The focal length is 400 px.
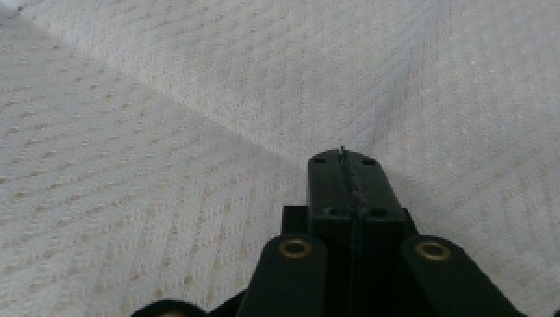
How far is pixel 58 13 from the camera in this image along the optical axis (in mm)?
153

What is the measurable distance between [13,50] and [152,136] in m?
0.06

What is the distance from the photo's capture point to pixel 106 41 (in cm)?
14.8

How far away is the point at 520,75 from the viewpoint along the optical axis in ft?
0.47

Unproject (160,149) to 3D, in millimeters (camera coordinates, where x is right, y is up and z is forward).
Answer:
(-39, 3, 133)

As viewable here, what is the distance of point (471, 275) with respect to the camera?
0.06m

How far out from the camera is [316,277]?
6.3cm

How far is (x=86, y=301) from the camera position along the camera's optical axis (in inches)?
4.35

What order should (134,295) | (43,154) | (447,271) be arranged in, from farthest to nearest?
(43,154), (134,295), (447,271)

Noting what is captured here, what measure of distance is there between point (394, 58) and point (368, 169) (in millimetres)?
68

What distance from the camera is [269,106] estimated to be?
13.9 cm

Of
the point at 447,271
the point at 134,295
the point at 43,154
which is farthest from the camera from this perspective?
the point at 43,154

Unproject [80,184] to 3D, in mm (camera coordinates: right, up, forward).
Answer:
(-61, -8, 127)

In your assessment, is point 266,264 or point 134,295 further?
point 134,295

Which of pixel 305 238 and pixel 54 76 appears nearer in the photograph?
pixel 305 238

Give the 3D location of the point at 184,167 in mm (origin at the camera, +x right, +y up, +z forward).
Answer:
(-30, -3, 130)

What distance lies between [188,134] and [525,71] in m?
0.12

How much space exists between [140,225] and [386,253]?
0.08 meters

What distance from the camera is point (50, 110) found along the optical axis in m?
0.14

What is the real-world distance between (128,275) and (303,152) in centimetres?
6.4

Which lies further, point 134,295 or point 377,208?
point 134,295

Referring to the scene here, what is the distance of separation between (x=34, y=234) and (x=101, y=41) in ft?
0.23

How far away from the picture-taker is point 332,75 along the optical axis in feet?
0.46
